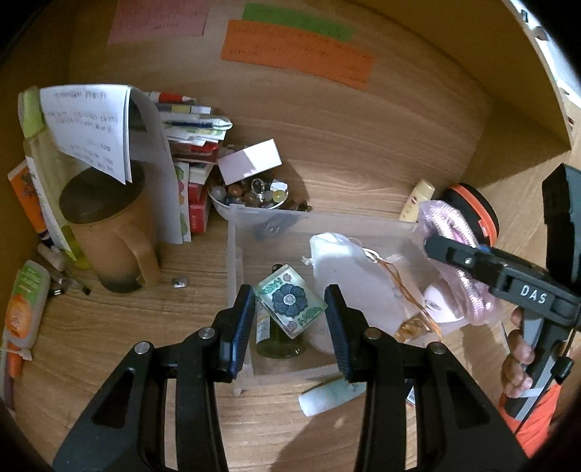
How wide is the mint green packet @ x=293, y=305, for grasping purposes?
=> 1.4 inches
